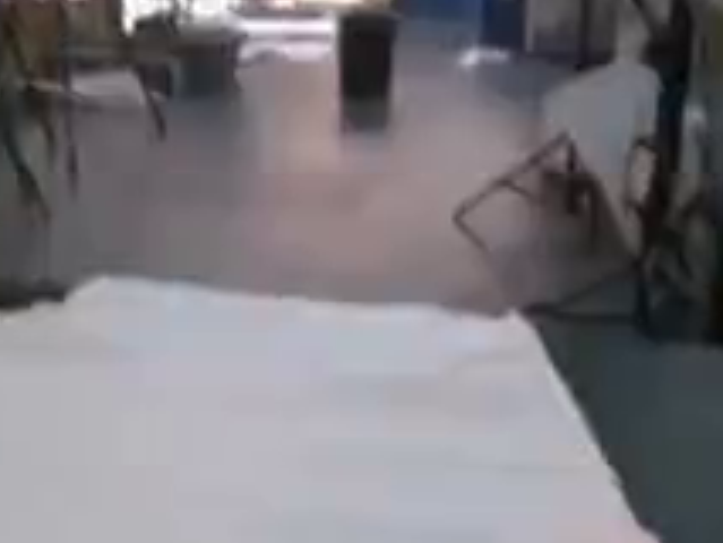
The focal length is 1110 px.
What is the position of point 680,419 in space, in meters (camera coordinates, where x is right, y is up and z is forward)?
(0.114, -0.053, 0.387)

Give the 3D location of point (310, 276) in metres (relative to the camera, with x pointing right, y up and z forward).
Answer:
(-0.131, -0.017, 2.934)

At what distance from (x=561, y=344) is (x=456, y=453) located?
10.1 centimetres

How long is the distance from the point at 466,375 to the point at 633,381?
0.063 m

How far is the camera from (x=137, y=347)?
16.93 inches

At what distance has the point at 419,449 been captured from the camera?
0.363 m

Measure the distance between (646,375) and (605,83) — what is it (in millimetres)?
3164

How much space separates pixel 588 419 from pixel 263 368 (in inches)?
4.78

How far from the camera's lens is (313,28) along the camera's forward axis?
19.538 ft

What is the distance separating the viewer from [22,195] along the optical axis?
11.454 ft

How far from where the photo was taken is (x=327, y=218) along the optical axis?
341.6cm

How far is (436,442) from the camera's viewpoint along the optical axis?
0.366 meters

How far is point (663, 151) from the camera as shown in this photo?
7.619 ft

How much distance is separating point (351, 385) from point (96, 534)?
0.121 m

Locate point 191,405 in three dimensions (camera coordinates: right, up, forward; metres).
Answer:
(-0.059, -0.047, 0.387)

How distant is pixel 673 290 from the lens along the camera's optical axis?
2.582 meters

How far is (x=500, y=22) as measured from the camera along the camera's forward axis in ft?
21.168

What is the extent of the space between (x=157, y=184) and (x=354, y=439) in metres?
3.417
